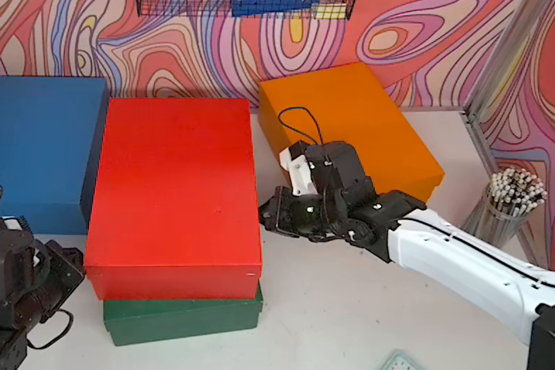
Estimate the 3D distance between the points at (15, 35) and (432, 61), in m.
0.93
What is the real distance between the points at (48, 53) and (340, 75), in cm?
65.2
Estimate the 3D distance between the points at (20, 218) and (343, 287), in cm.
59.5
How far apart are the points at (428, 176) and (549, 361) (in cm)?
57.0
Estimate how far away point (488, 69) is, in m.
1.20
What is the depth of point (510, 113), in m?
1.14
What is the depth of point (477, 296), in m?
0.52
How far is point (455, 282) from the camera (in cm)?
54.4
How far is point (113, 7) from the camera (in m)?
1.04
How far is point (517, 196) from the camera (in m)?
0.85
